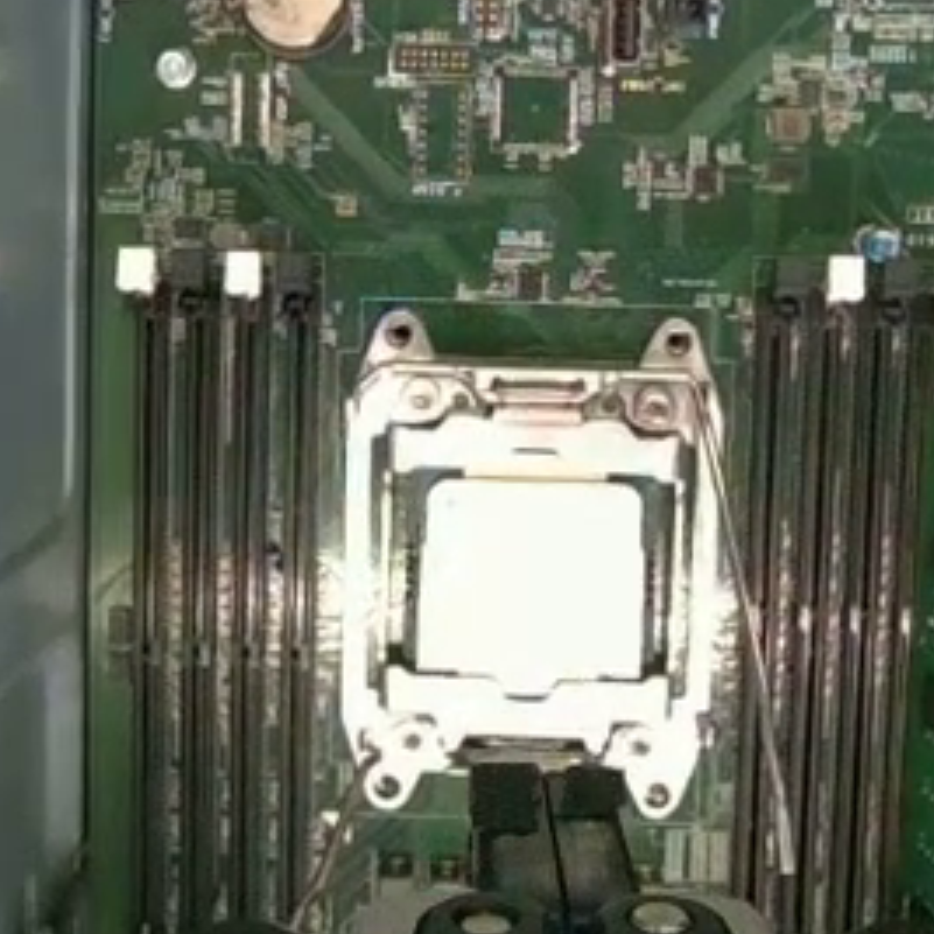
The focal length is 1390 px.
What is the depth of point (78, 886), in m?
0.286
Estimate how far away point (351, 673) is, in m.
0.284
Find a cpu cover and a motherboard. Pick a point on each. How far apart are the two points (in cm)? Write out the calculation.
Cpu cover: pixel (376, 554), depth ≈ 28.2 cm
Motherboard: pixel (508, 103), depth ≈ 27.9 cm
Gap across the image ≈ 9.5 cm
Depth gap = 28.2 - 27.9 = 0.3 cm
Distance = √(gap across the image² + depth gap²) = √(9.5² + 0.3²) = 9.5 cm
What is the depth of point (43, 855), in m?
0.280
